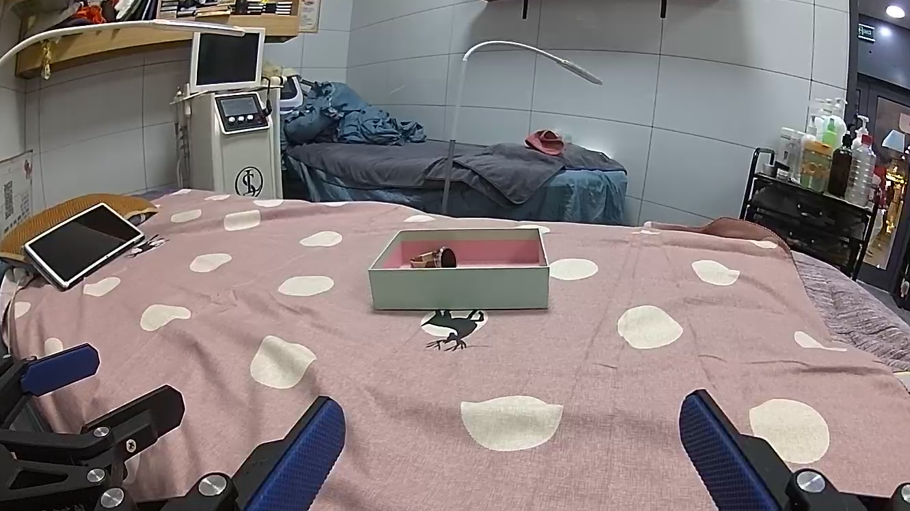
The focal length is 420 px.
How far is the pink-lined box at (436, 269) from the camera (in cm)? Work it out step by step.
Real span: about 19.5 cm
Edges: (368, 271), (548, 267)
Span in the image = sqrt((548 - 368)^2 + (271 - 267)^2) = 180 px
Depth = focal length * real span / span in the image = 420 * 19.5 / 180 = 45.5 cm
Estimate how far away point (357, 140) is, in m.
1.928
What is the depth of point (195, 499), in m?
0.055
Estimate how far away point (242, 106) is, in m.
1.320
